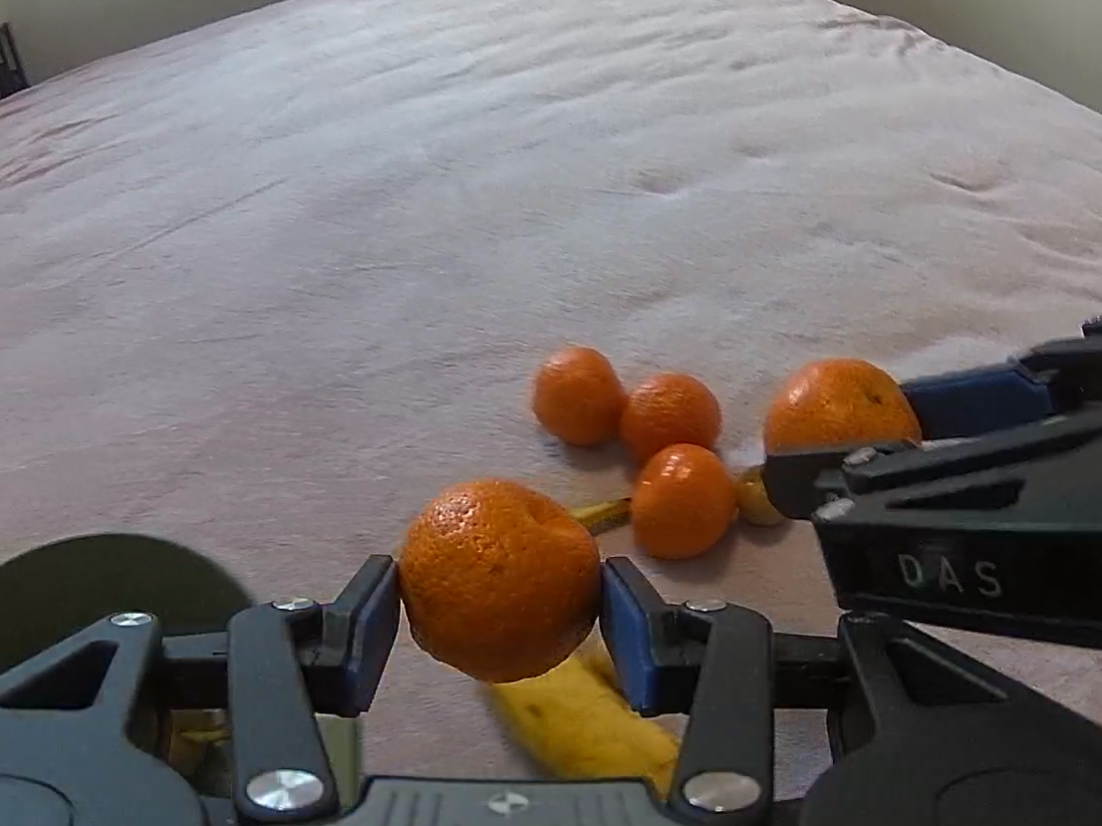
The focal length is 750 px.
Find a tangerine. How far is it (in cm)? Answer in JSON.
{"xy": [499, 570], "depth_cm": 13.7}
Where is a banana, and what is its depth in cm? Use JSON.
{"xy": [571, 718], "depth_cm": 23.5}
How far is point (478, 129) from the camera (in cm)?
66.5
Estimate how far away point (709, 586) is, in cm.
29.4
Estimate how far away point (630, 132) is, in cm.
62.0
